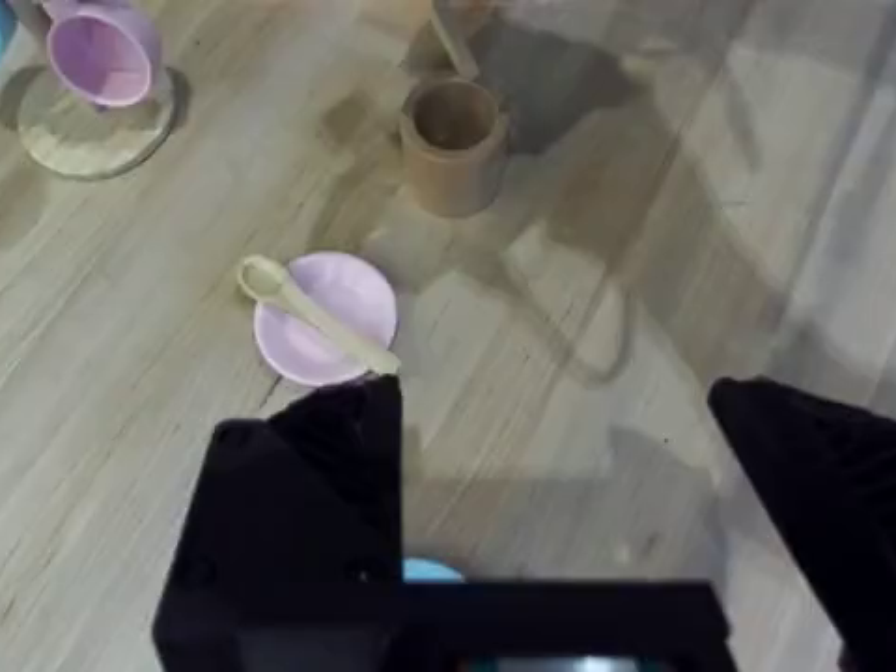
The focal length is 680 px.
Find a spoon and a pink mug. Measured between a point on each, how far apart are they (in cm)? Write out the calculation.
Spoon: pixel (266, 280), depth ~ 38.1 cm
Pink mug: pixel (103, 36), depth ~ 37.3 cm
Gap in the image plane ~ 15.9 cm
Depth gap = 38.1 - 37.3 = 0.8 cm
Straight-line distance = sqrt(gap in the image plane**2 + depth gap**2) = sqrt(15.9**2 + 0.8**2) = 15.9 cm
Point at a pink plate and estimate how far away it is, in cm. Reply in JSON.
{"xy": [340, 280], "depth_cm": 38.6}
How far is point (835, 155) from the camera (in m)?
0.402
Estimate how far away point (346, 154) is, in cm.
42.2
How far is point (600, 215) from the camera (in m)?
0.398
